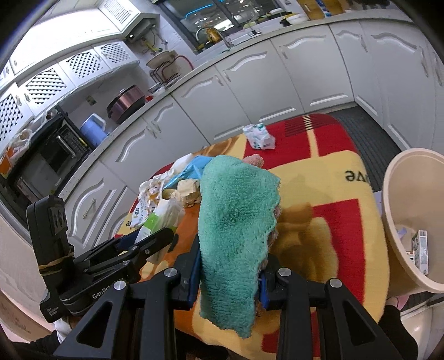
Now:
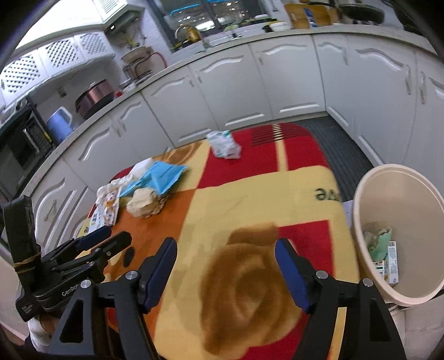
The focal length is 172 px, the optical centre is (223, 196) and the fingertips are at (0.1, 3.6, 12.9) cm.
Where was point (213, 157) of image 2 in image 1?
[250, 149]
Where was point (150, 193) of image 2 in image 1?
[193, 183]
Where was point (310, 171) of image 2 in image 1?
[340, 155]
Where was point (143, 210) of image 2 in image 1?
[187, 199]
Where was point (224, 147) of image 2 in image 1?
[260, 138]
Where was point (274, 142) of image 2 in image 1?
[305, 131]
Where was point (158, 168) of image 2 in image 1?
[199, 161]
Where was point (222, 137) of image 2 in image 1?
[257, 129]
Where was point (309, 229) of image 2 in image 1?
[340, 207]
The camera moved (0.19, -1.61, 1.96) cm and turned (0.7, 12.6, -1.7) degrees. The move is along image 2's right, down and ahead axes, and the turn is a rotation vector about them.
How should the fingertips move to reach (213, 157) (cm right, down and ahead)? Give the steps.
In image 1: (250, 149)
Lens distortion: small
Corrected for the turn = (250, 149) rotated by (-0.7, -12.6, 1.7) degrees = (213, 152)
Shift in y = 152 - 157 = -5 px, too small to triangulate
Depth by eye ≈ 30.2 cm
Right of the camera ≈ -1.8 cm
Down from the camera ≈ -7.0 cm
Offset = (right, down, depth) - fingertips = (-1.8, -7.0, 30.2) - (0.1, 3.6, 12.9) = (-1.9, -10.6, 17.3) cm
Between the fingers? no
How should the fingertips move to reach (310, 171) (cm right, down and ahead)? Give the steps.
In image 1: (340, 155)
Lens distortion: too large to triangulate
Depth by eye ≈ 19.9 cm
Right of the camera ≈ 11.3 cm
Down from the camera ≈ -3.3 cm
Offset = (right, down, depth) - fingertips = (11.3, -3.3, 19.9) - (0.1, 3.6, 12.9) = (11.2, -6.9, 7.0) cm
Between the fingers? no
